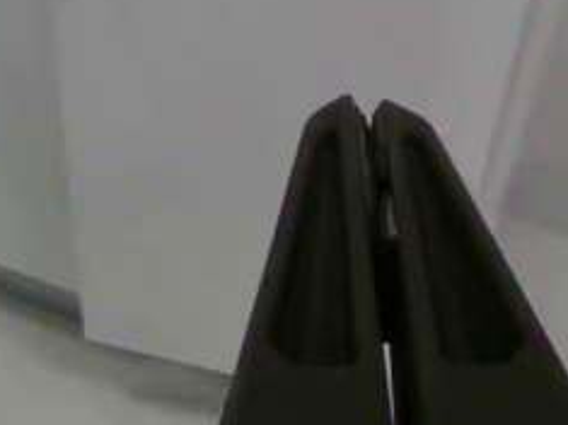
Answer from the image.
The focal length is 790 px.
Tell me the distance between the camera and the spot at pixel x=250, y=80. (Unit: cm) A rough figure will do. Just the number.
72

What's the range from the camera to the spot at pixel x=3, y=8, in cm? A rough figure will do. Just the number.
79

How far back from the spot at pixel x=97, y=78 is the spot at pixel x=59, y=245 along the optical axis, in cm? A rough figure will do. Just the number.
21

I wonder if the spot at pixel x=114, y=105 is further away from the camera than the spot at pixel x=308, y=32. Answer yes or no.
Yes.

